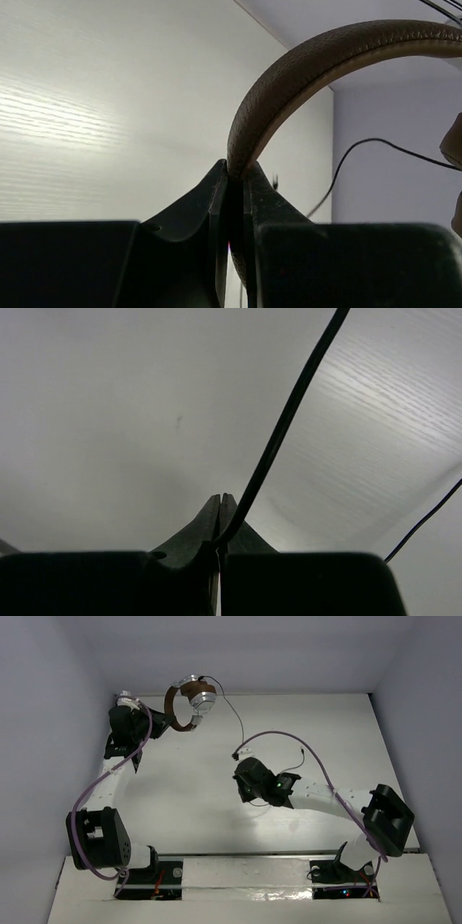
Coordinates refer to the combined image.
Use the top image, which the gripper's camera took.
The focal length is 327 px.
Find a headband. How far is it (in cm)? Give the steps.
Location: (314, 63)
Edges: (230, 131), (438, 23)
Apparent size = sqrt((438 - 230)^2 + (131 - 23)^2) = 234 px
True size: about 8.4 cm
Depth = focal length * true size / apparent size = 327 * 8.4 / 234 = 11.7 cm
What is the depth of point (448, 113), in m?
0.825
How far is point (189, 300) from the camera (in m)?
0.063
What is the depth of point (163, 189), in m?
0.415
